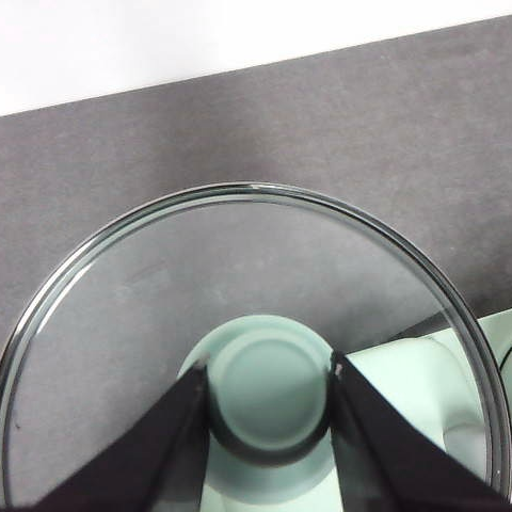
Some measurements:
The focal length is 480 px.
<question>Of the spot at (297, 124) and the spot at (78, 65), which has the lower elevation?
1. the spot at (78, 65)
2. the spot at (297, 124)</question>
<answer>2.</answer>
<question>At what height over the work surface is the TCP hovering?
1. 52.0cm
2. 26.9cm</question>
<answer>2.</answer>
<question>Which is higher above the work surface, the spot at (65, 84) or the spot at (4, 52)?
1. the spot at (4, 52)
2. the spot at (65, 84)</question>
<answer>1.</answer>
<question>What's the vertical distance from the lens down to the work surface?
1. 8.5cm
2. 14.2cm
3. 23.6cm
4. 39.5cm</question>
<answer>4.</answer>
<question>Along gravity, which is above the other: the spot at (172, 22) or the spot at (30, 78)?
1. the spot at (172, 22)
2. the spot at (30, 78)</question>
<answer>1.</answer>
